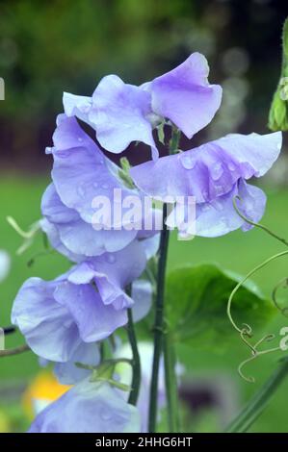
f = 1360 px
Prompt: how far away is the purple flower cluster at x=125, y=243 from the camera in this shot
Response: 39.9 cm

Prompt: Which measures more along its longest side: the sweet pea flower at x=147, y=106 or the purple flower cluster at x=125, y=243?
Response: the purple flower cluster

